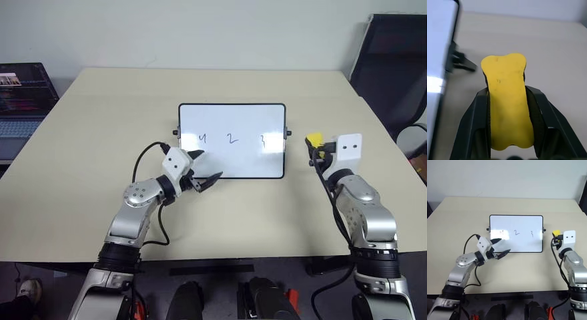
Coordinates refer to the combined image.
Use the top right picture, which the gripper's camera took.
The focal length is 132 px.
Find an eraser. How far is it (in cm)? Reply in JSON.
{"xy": [508, 99], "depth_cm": 8.5}
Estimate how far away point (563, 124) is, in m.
0.063
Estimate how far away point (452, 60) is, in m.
0.160
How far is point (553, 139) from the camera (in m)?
0.063
